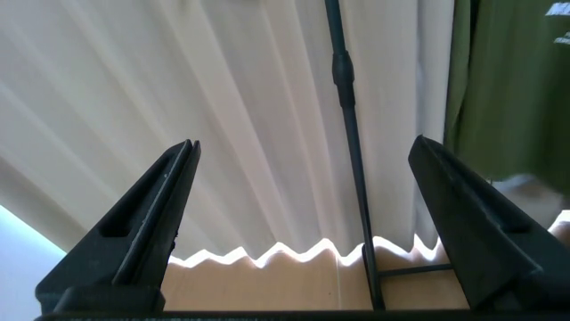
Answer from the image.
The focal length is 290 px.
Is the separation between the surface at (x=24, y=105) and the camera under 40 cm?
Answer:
No
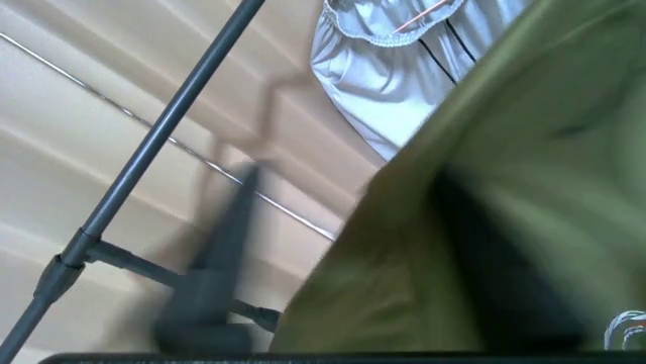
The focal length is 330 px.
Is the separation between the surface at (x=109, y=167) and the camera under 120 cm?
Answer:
Yes
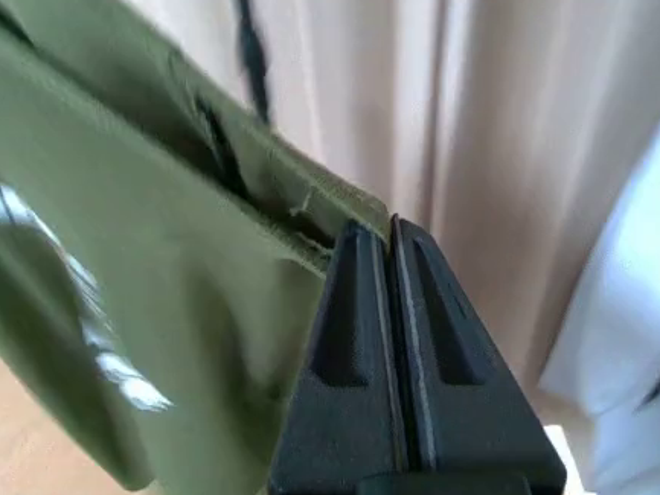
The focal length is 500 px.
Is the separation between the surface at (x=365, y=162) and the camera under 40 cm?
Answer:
No
